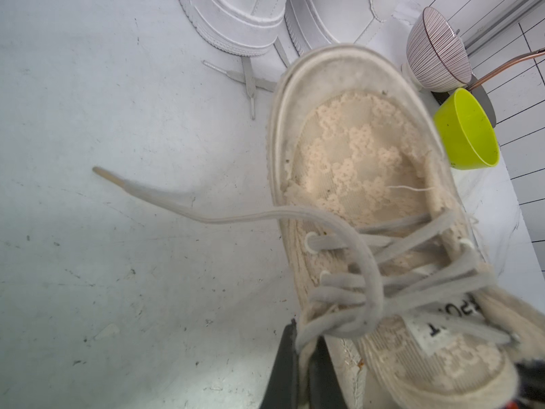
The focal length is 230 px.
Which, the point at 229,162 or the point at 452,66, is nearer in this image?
the point at 229,162

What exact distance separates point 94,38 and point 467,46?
2.699ft

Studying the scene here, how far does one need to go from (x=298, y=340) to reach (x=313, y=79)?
0.329ft

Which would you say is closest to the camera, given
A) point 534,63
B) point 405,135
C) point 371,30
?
point 405,135

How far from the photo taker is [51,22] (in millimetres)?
148

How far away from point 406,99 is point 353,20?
14.2cm

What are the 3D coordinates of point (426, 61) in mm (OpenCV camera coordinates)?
(209, -180, 289)

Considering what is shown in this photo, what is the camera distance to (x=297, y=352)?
0.07 m

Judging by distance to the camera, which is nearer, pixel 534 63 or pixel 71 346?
pixel 71 346

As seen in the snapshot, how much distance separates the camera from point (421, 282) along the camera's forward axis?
0.08m

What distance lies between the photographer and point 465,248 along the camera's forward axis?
86mm

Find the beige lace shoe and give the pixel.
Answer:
(349,151)

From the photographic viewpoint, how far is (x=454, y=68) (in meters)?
0.33

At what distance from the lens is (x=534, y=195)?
1.500 feet

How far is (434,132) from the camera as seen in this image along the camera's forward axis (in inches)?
4.19

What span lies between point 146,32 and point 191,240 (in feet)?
0.46

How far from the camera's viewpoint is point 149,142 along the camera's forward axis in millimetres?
154

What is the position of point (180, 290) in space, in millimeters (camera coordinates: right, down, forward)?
(-53, 47, 141)
